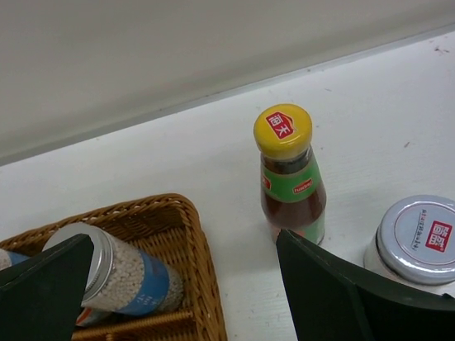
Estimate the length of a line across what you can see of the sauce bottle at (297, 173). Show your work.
True span ≈ 3.8 cm
Endpoints: (262, 177), (318, 171)
Span in pixels = √((318 − 262)² + (177 − 171)²) = 56 px
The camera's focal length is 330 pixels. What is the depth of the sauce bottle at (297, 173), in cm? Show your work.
Distance from the camera = focal length × true span ÷ span in pixels = 330 × 3.8 ÷ 56 = 22.4 cm
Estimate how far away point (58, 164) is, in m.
0.513
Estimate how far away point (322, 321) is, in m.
0.097
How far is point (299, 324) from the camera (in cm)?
11.9
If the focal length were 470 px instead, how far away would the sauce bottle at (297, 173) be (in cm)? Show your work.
Distance from the camera = focal length × true span ÷ span in pixels = 470 × 3.8 ÷ 56 = 31.9 cm
